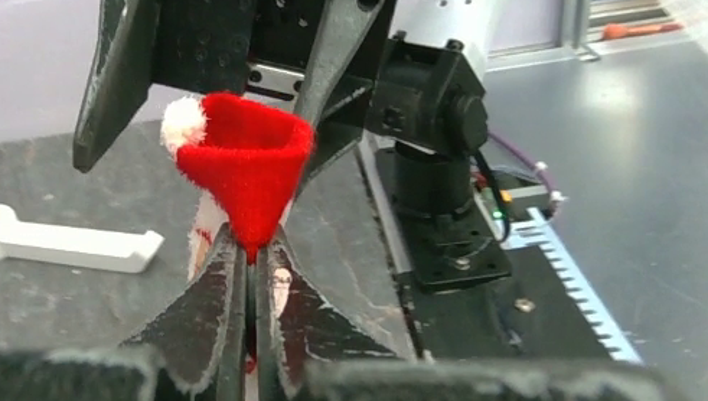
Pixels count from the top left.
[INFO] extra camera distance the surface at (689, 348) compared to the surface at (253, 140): 29 cm.
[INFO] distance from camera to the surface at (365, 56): 24 cm.
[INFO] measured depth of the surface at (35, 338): 46 cm.
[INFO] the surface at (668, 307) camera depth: 46 cm.
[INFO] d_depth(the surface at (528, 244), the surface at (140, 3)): 31 cm.
